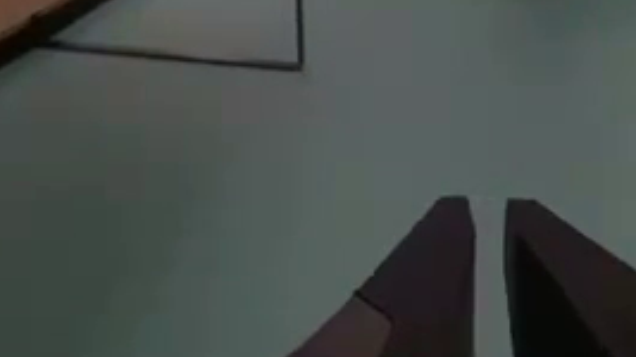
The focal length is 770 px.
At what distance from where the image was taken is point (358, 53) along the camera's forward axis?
0.558 meters

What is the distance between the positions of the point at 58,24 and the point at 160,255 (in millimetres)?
320

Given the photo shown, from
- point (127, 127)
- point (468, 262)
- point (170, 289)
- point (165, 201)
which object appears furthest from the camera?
point (127, 127)

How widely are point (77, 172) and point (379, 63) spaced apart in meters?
0.218

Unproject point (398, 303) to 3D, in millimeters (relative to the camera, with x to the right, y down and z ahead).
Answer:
(8, 12, 74)

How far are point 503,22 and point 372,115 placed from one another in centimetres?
18.7

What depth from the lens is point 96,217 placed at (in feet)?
1.321

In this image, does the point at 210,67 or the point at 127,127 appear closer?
the point at 127,127

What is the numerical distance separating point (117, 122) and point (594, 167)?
283 millimetres

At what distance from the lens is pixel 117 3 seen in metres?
0.658

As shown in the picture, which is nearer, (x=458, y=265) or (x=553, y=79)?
(x=458, y=265)

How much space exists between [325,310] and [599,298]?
0.269 metres

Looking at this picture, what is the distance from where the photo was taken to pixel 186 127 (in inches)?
18.68

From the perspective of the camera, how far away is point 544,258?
8.3 centimetres

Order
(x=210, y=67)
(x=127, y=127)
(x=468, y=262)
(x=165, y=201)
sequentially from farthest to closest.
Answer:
1. (x=210, y=67)
2. (x=127, y=127)
3. (x=165, y=201)
4. (x=468, y=262)

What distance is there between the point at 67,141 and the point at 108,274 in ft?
0.427

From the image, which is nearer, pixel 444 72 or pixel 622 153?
pixel 622 153

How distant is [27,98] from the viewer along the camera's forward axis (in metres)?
0.516

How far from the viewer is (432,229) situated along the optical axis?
0.310 feet

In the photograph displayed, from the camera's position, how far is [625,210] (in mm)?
380

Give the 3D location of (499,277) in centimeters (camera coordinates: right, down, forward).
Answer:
(8.2, 4.4, 34.6)

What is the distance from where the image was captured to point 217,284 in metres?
0.356

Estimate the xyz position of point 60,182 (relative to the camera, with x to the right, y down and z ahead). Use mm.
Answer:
(-134, 1, 429)
